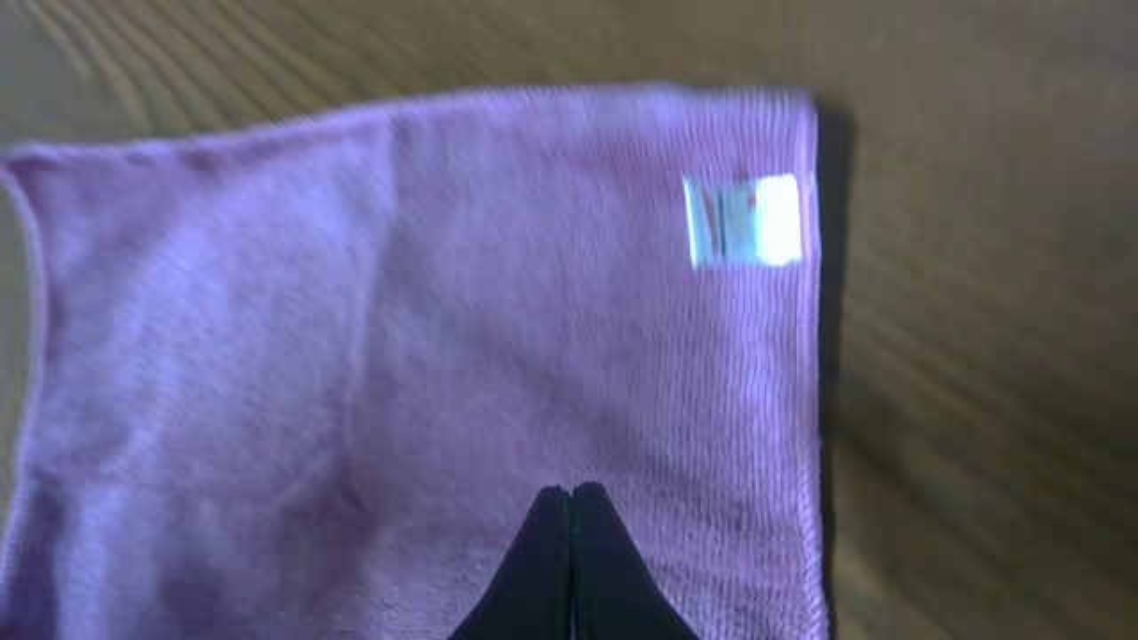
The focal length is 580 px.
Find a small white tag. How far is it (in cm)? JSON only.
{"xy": [744, 221], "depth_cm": 16.1}
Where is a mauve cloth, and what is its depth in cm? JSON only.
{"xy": [384, 326], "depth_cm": 20.0}
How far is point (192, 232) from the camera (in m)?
0.243
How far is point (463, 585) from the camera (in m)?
0.174
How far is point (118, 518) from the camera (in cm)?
23.0
